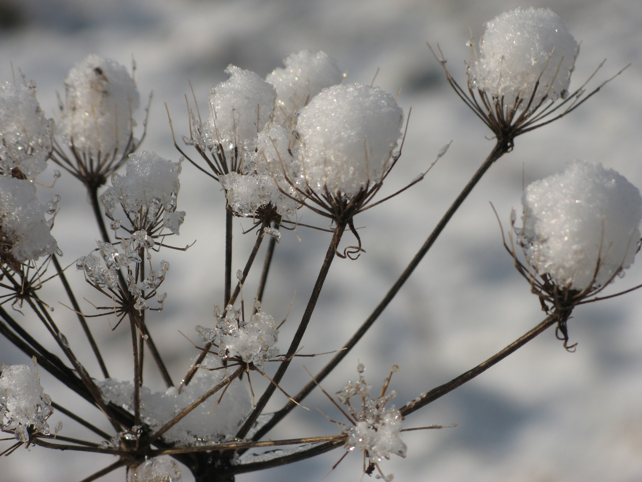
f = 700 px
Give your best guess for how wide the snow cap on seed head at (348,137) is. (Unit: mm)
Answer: 19 millimetres.
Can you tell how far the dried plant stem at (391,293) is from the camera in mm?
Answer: 142 millimetres.
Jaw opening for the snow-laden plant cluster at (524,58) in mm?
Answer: 20 millimetres.
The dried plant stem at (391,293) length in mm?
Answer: 77 millimetres.
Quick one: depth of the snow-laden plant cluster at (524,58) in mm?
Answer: 133 millimetres.
